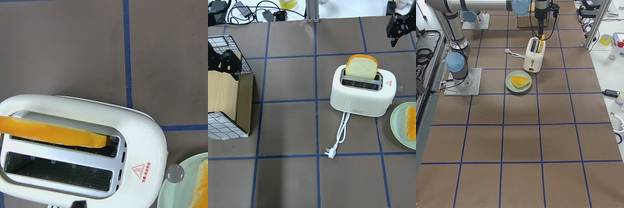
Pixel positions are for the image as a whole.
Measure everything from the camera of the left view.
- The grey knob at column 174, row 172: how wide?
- From the image, the width of the grey knob at column 174, row 172 is estimated at 2.5 cm.
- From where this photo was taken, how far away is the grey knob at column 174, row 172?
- In camera coordinates, the grey knob at column 174, row 172 has a depth of 33.6 cm.
